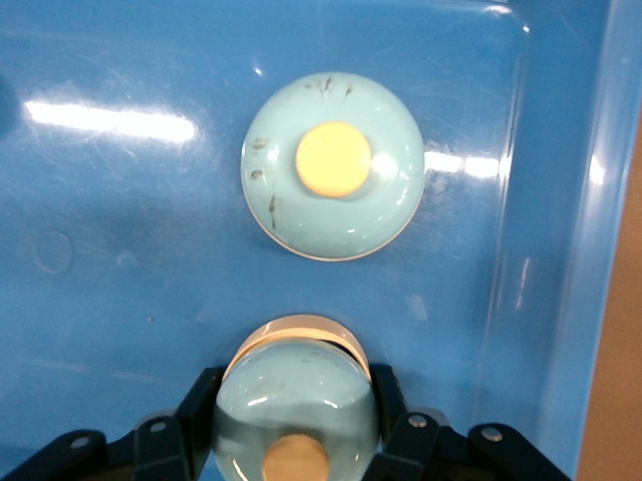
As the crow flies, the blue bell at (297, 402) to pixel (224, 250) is 63 mm.
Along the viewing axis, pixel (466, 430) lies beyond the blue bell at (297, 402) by 35 mm.
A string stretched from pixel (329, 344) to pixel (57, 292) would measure 111 mm.
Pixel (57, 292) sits 154 mm from the camera.
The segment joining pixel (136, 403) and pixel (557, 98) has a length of 194 mm.
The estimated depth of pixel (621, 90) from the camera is 113 mm.
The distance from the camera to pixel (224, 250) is 150 mm.
